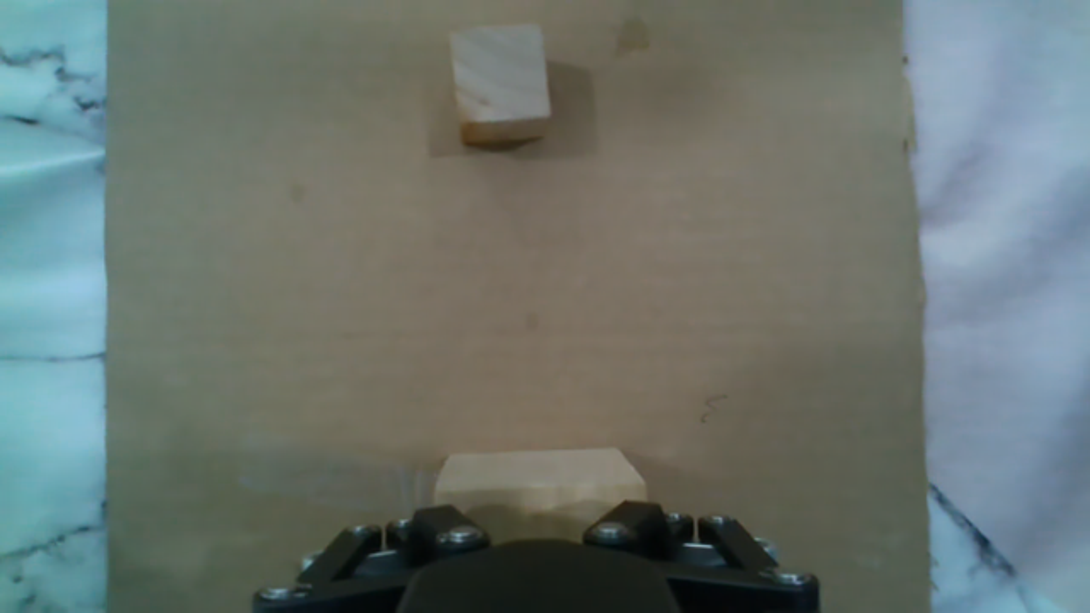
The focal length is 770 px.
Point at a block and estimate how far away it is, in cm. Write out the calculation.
Location: (498, 53)
Edge pixels: (454, 89), (548, 80)
Span in pixels = √((548 - 454)² + (89 - 80)²) = 94 px
Real span ≈ 3.0 cm
Depth = focal length · real span / span in pixels = 770 · 3.0 / 94 = 24.6 cm
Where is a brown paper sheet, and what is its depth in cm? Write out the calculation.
Location: (402, 298)
Edge pixels: (111, 306), (918, 306)
Span in pixels = 918 - 111 = 807 px
Real span ≈ 28.9 cm
Depth = focal length · real span / span in pixels = 770 · 28.9 / 807 = 27.6 cm
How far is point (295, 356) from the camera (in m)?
0.269
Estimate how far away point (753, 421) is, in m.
0.281
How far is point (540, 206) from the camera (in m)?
0.278
